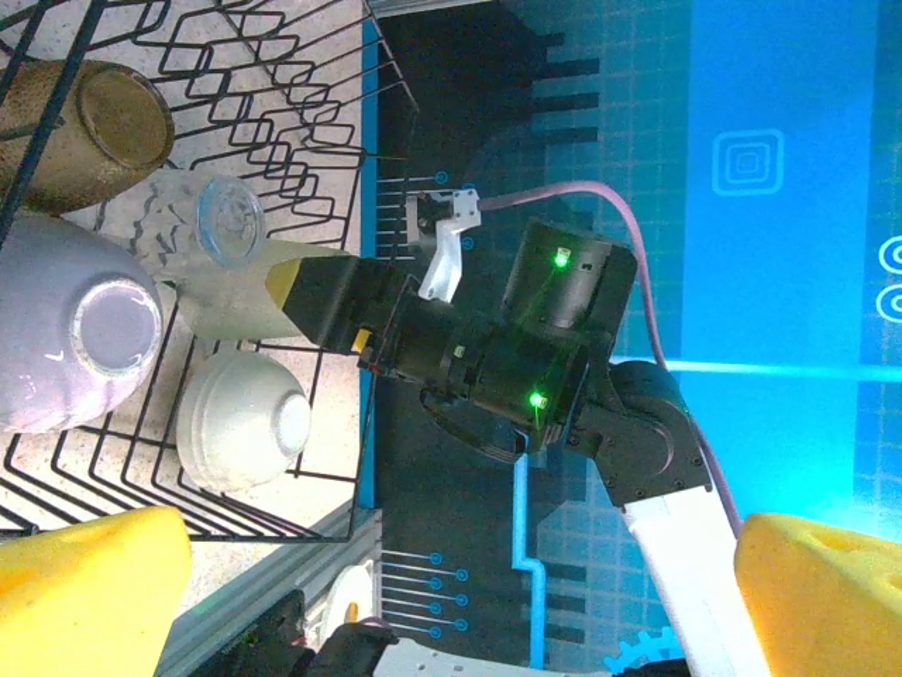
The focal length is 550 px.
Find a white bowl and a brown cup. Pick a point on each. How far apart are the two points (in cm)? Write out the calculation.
White bowl: pixel (243, 426), depth ~ 39.5 cm
Brown cup: pixel (114, 134), depth ~ 25.8 cm
Offset in the image plane ~ 16.1 cm
Depth offset = 39.5 - 25.8 = 13.7 cm
Straight-line distance = sqrt(offset in the image plane**2 + depth offset**2) = sqrt(16.1**2 + 13.7**2) = 21.1 cm
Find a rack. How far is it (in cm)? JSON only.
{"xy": [271, 85], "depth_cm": 52.9}
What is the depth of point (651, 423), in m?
0.30
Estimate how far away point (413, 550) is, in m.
0.79
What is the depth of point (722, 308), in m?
0.66
